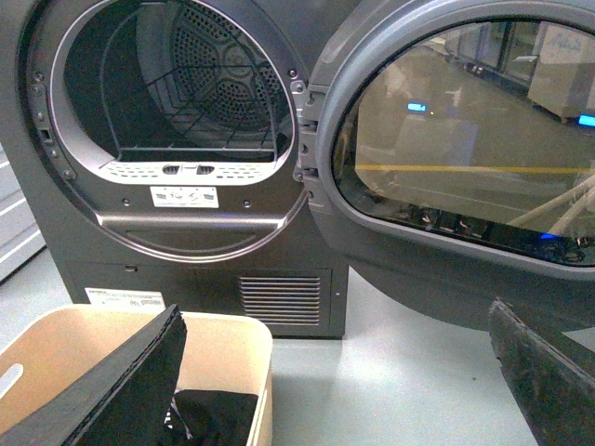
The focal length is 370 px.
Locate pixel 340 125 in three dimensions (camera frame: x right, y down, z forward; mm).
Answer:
(51, -121, 439)

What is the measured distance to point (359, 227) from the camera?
19.94 inches

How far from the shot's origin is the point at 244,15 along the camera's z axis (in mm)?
461

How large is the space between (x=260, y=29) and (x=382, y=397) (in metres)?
0.64

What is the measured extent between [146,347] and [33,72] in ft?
2.08

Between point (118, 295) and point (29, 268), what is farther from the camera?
point (29, 268)

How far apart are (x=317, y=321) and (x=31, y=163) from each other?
1.938ft

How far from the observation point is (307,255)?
67.6cm

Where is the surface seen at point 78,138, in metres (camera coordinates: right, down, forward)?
(-0.372, -0.151, 0.624)

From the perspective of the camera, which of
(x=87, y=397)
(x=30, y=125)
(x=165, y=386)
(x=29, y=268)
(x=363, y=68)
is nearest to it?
(x=87, y=397)

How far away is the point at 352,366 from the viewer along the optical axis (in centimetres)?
74.5

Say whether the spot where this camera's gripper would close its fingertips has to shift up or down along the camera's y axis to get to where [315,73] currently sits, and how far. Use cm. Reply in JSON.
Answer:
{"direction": "up", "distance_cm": 21.2}

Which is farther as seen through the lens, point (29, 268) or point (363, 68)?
point (29, 268)

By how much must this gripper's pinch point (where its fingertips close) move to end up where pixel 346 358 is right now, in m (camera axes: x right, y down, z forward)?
(0.093, 0.247, 0.662)

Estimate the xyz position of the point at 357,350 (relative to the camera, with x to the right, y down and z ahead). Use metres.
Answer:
(0.126, 0.258, 0.775)

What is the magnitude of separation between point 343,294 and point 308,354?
0.16 meters

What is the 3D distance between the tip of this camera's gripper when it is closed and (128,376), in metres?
0.05

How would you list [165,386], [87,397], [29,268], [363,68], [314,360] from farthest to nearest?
[29,268] → [314,360] → [363,68] → [165,386] → [87,397]

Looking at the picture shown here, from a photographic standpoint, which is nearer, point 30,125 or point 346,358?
point 30,125

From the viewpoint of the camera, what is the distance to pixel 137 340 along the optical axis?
8.0 centimetres

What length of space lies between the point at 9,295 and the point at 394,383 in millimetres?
946

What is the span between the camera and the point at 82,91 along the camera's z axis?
0.59 m

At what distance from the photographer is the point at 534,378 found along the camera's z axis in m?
0.08

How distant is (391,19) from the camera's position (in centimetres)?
37.2

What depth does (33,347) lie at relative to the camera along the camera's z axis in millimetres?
526

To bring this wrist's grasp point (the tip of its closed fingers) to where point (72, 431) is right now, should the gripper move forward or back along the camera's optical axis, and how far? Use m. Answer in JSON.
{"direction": "back", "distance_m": 0.041}

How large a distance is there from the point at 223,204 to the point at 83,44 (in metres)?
0.32
